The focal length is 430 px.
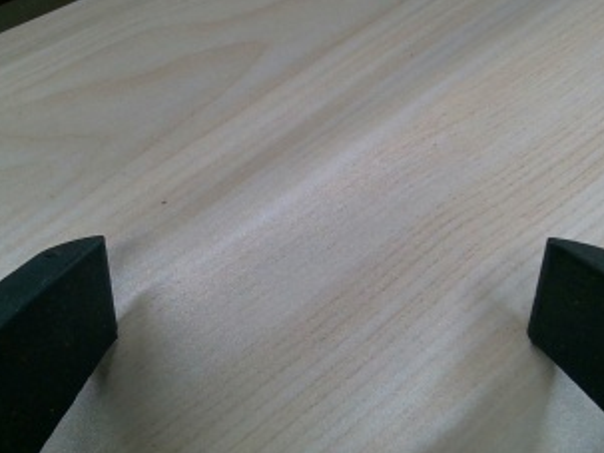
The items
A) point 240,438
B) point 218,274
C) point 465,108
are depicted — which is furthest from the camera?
point 465,108

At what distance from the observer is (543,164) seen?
0.189 m

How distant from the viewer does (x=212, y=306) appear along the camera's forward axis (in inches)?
6.06

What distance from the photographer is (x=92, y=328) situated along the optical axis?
9.4 cm

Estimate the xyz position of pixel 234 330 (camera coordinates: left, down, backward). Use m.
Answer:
(0.024, 0.036, -0.150)

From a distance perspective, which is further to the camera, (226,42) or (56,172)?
(226,42)

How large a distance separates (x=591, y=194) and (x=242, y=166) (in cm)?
14.4

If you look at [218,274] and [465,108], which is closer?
[218,274]

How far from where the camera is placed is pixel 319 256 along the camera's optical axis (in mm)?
165

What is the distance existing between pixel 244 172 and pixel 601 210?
146 millimetres

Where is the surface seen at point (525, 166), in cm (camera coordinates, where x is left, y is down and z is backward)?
(-9.5, -2.5, -18.8)

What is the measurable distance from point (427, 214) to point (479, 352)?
55 mm

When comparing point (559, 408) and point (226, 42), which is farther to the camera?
point (226, 42)

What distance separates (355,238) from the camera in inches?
6.65

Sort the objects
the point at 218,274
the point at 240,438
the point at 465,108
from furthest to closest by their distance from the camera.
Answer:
the point at 465,108 → the point at 218,274 → the point at 240,438

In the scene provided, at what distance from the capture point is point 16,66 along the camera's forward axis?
0.686 feet

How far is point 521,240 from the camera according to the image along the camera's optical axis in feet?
0.561

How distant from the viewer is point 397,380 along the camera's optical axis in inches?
5.67

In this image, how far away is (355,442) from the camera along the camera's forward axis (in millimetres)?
135

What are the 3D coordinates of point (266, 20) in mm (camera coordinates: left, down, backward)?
(19, -109, -229)

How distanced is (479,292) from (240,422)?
9.5cm

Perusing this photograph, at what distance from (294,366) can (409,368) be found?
0.127ft

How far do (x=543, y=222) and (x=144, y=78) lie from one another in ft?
0.619
